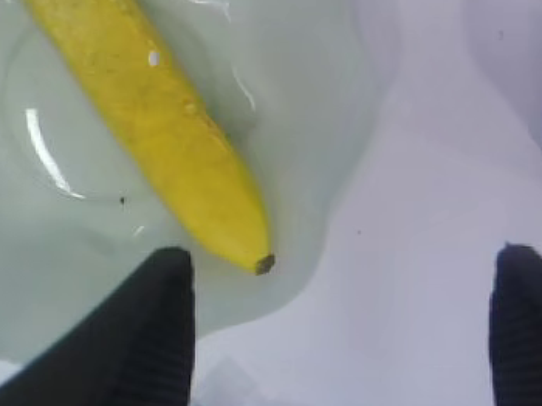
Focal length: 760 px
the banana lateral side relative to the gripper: left
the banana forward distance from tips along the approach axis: 7.6 inches
